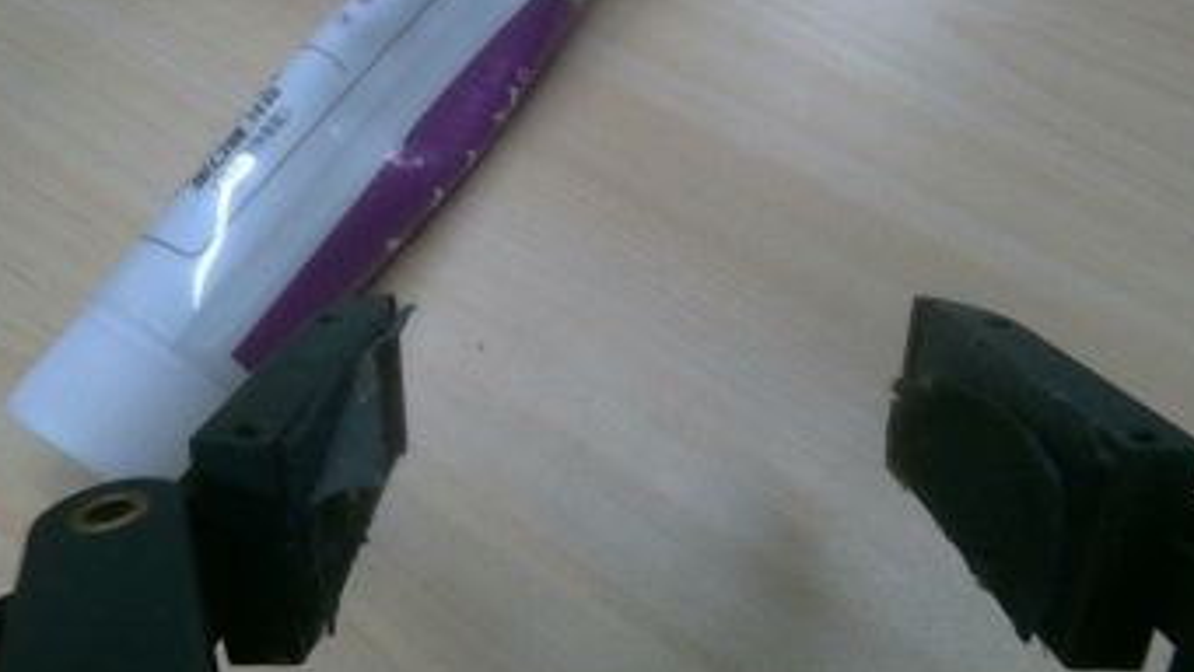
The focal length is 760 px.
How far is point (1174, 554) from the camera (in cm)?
6.4
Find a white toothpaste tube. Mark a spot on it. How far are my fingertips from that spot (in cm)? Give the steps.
Where the fingertips would meet: at (640, 334), depth ≈ 11.2 cm
White toothpaste tube: at (372, 124), depth ≈ 13.8 cm
Forward = object depth - fingertip depth = 13.8 - 11.2 = 2.6 cm
Right of the fingertips ≈ -4.6 cm
Down from the fingertips ≈ -3.7 cm
Straight-line distance = √(forward² + right² + down²) = √(2.6² + (-4.6)² + (-3.7)²) = 6.5 cm
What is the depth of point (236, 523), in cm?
6.5
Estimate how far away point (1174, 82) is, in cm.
17.8
